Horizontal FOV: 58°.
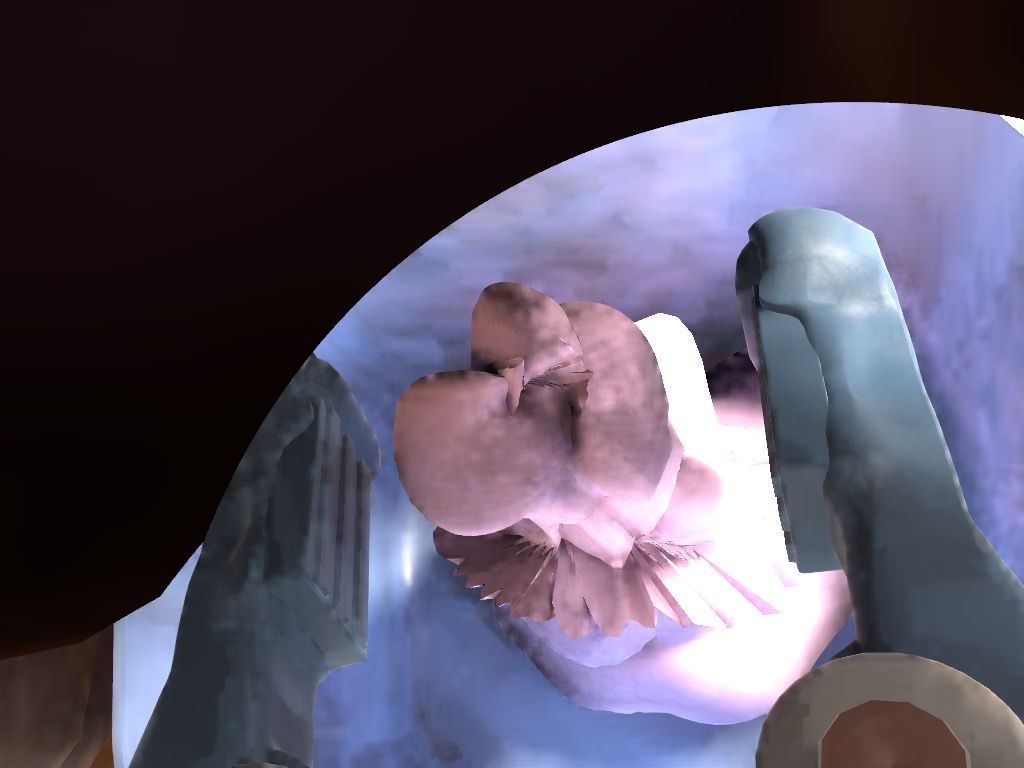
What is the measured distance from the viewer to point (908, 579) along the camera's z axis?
72mm

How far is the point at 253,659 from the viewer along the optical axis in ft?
0.292

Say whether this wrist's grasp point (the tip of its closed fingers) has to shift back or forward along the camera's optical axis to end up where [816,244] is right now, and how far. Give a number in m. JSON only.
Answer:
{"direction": "back", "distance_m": 0.021}

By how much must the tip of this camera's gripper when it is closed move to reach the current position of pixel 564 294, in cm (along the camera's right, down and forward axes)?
(0.7, -1.6, 8.3)

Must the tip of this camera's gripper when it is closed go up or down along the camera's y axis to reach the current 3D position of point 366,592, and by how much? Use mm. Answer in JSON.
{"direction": "down", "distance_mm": 28}

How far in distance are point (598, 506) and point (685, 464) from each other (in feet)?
0.046

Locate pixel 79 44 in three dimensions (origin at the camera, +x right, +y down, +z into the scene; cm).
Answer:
(-1.2, -0.9, 2.5)

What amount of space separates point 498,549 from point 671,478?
0.041 meters

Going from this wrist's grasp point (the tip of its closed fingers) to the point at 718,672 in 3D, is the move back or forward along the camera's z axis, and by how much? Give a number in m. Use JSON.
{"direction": "forward", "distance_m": 0.047}

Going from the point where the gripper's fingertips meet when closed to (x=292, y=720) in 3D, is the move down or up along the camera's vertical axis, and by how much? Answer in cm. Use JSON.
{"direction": "down", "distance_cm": 3.7}

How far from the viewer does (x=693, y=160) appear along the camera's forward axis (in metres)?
0.171

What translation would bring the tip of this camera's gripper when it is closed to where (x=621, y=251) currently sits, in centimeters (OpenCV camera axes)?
(1.9, -2.4, 7.1)

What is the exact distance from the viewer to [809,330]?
3.81 inches

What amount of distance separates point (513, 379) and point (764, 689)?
0.110m

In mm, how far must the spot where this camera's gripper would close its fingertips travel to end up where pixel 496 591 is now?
44

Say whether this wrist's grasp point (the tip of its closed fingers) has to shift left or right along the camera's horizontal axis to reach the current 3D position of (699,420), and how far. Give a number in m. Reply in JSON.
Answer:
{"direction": "right", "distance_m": 0.027}

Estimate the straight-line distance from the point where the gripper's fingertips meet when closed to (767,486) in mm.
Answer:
44

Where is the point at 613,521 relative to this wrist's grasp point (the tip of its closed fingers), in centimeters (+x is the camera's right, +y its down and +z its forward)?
(1.1, 2.4, 1.5)

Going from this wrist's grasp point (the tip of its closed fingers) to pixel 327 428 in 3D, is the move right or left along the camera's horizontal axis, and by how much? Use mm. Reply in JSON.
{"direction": "left", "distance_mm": 27}

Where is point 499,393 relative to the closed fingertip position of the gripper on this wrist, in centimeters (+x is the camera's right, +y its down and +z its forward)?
(-0.6, 0.5, -2.8)
